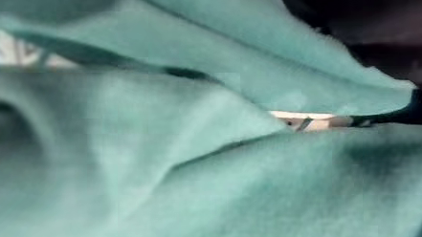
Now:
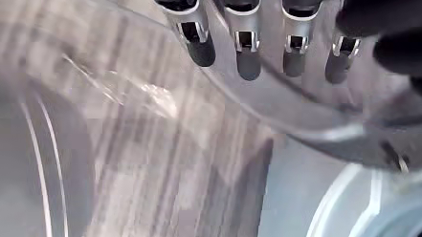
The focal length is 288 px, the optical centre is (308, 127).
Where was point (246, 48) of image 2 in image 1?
out of view
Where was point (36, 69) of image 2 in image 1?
out of view
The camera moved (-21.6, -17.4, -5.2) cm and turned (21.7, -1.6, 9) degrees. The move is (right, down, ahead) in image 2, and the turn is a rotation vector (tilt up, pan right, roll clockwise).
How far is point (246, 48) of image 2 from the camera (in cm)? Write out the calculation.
Same point in image 1: out of view, so can't triangulate
Estimated depth ~ 18.2 cm
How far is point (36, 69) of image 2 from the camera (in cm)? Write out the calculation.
Same point in image 1: out of view, so can't triangulate
Estimated depth ~ 47.4 cm
